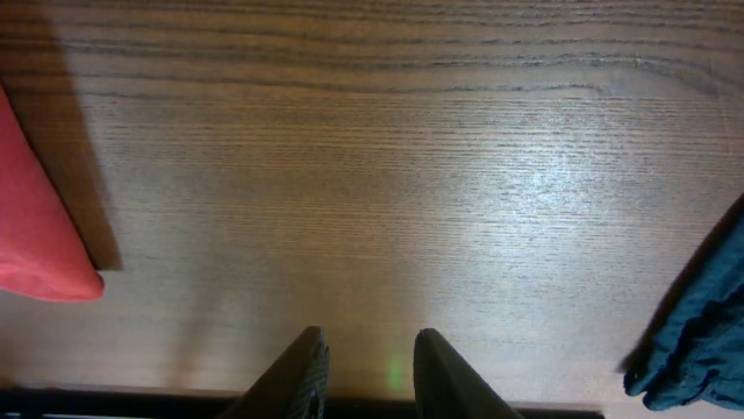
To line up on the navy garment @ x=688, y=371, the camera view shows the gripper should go down.
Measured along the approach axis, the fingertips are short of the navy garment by 0.115 m.
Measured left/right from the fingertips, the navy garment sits 0.217 m right.
